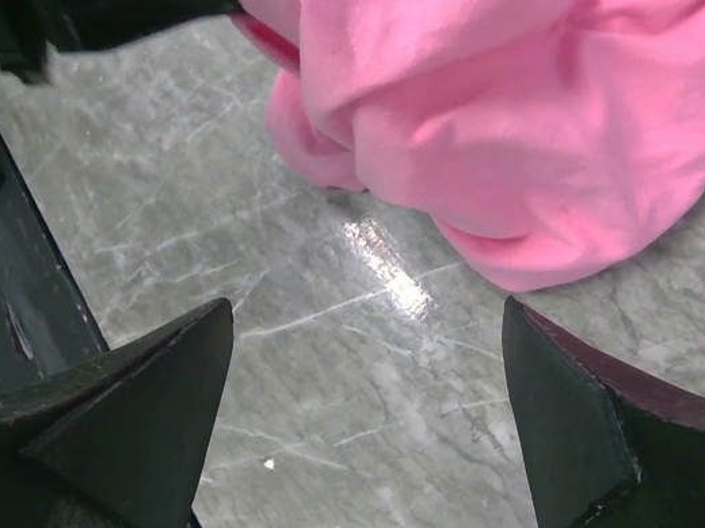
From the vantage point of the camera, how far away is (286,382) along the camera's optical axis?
0.339 m

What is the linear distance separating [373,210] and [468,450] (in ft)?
0.473

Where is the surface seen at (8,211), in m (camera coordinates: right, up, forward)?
(-0.297, 0.045, 0.473)

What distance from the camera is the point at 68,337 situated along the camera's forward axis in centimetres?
43.0

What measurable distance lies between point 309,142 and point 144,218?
16.6cm

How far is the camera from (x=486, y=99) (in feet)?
0.626

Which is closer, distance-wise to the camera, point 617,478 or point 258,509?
point 617,478

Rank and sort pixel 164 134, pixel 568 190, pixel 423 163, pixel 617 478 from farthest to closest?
pixel 164 134 → pixel 568 190 → pixel 423 163 → pixel 617 478

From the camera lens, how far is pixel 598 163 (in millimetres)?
206

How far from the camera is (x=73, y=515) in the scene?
0.078 metres

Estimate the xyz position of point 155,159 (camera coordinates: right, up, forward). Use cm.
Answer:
(-14.6, 7.8, 39.9)

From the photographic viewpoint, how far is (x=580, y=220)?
8.84 inches

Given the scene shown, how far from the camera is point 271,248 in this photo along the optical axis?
34.8cm

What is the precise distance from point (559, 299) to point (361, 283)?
0.369 ft

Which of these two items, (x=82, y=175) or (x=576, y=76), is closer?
(x=576, y=76)

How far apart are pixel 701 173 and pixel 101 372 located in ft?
0.785

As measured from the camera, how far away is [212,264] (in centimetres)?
37.0

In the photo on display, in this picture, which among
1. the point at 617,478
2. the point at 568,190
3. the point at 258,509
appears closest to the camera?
the point at 617,478

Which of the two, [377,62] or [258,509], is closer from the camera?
[377,62]

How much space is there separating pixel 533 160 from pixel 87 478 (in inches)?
7.09

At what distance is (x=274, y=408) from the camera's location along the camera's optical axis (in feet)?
1.124

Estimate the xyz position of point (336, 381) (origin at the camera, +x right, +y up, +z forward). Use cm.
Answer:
(-0.9, -7.0, 32.3)

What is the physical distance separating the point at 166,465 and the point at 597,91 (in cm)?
20.2
